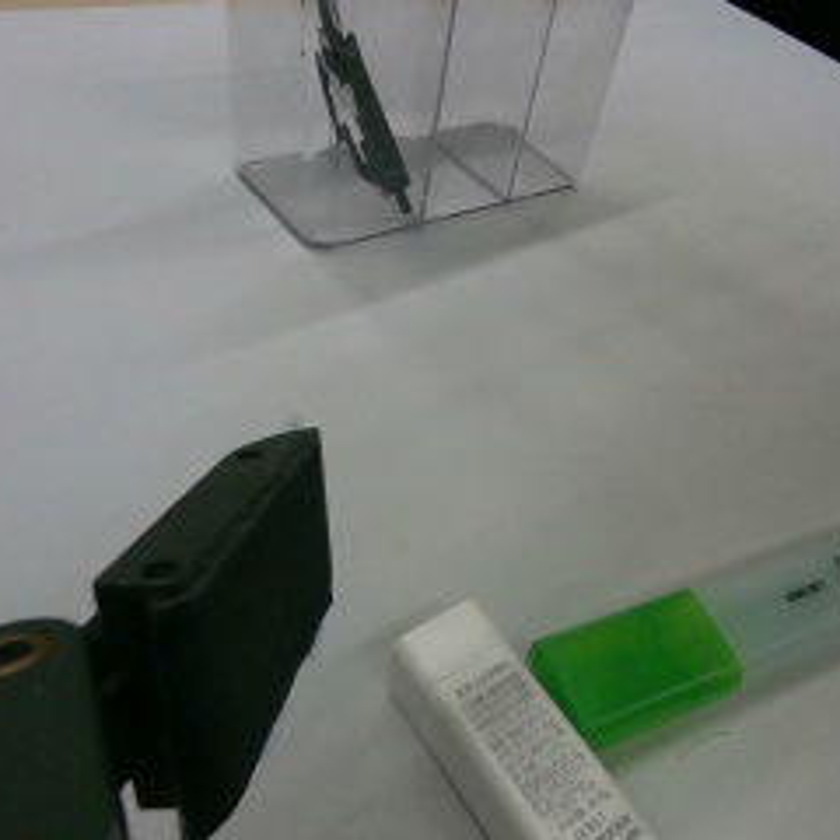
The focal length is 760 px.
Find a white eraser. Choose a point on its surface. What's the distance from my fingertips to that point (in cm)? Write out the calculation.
Where the fingertips would meet: pixel (600, 470), depth ≈ 11.4 cm
White eraser: pixel (502, 726), depth ≈ 13.4 cm
Forward = object depth − fingertip depth = 13.4 − 11.4 = 2.0 cm
Right of the fingertips ≈ -1.6 cm
Down from the fingertips ≈ 4.7 cm
Total distance = √(forward² + right² + down²) = √(2.0² + (-1.6)² + 4.7²) = 5.4 cm
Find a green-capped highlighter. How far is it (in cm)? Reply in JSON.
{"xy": [642, 659], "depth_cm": 15.6}
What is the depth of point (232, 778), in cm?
7.0
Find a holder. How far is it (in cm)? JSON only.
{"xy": [495, 106], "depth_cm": 25.9}
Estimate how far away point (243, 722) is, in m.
0.071
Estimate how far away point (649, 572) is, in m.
0.192
